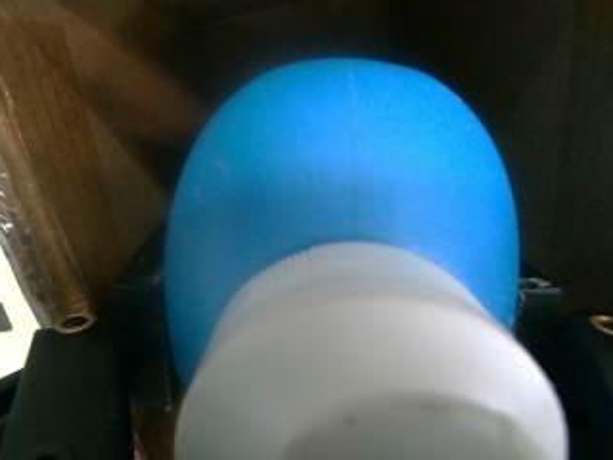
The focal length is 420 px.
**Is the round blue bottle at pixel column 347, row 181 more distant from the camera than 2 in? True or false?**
True.

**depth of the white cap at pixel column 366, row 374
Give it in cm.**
5.3 cm or so.

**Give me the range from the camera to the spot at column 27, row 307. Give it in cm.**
25.8 cm.

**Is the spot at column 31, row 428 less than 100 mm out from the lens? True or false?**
True.

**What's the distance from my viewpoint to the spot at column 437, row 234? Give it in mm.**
Depth: 81 mm.

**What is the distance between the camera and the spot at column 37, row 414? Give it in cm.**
Looks like 6.0 cm.

